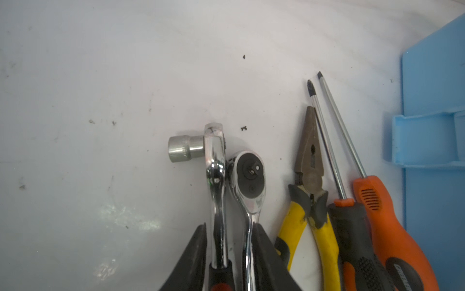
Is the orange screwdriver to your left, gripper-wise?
nope
